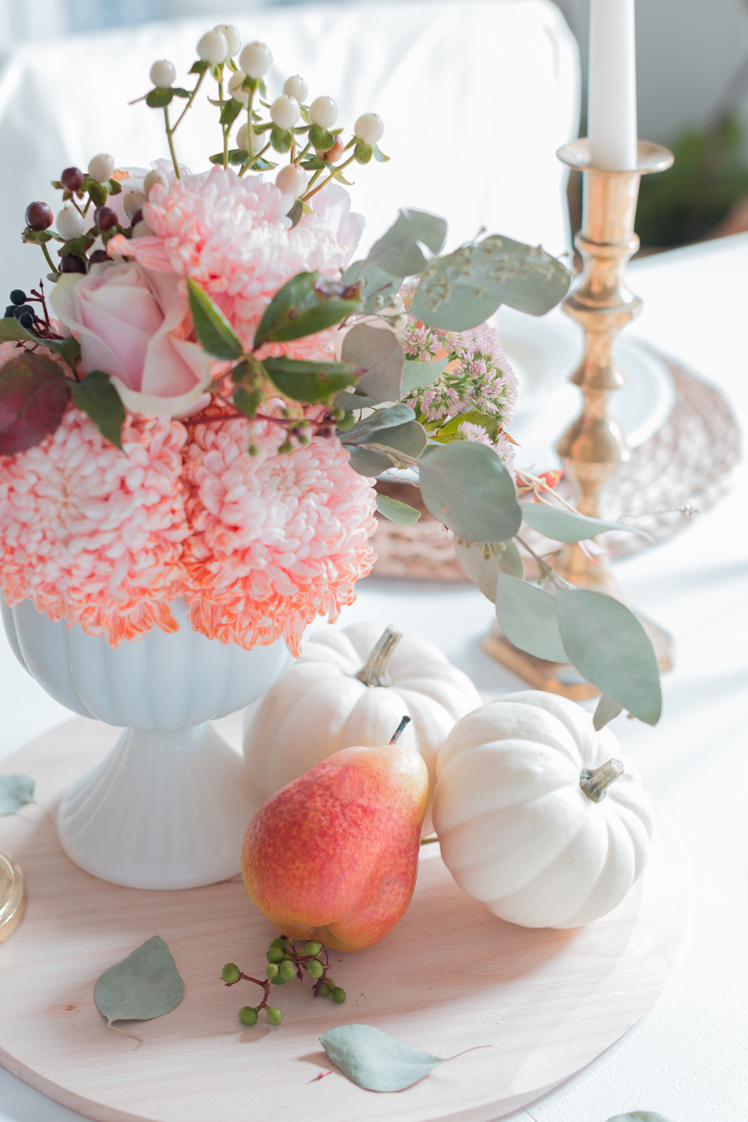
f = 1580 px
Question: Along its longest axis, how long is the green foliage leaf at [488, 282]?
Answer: The longest side of the green foliage leaf at [488, 282] is approximately 2.1 inches.

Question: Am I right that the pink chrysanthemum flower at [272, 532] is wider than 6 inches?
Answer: No.

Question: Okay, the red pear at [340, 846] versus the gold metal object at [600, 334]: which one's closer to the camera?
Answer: Weighing the red pear at [340, 846] against the gold metal object at [600, 334] for camera distance, the nearer is the red pear.

